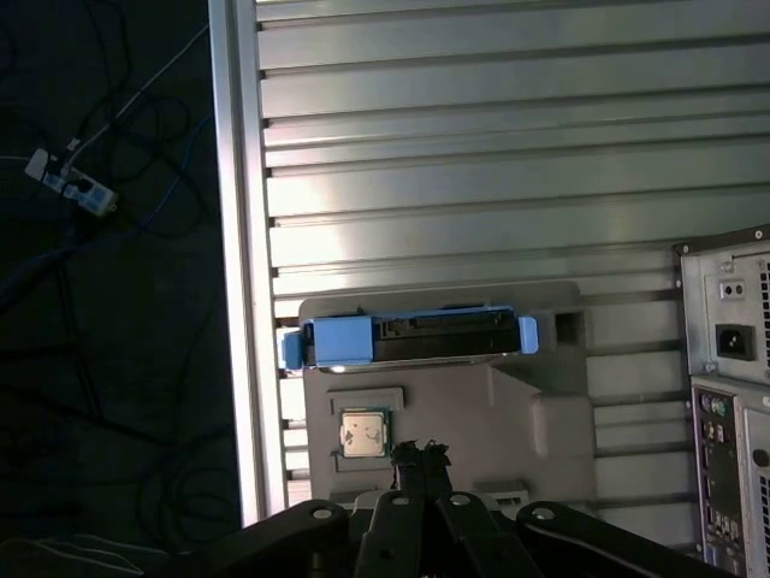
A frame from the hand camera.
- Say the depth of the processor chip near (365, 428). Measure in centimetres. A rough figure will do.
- about 35 centimetres
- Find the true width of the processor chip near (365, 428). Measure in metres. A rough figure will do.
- about 0.03 metres
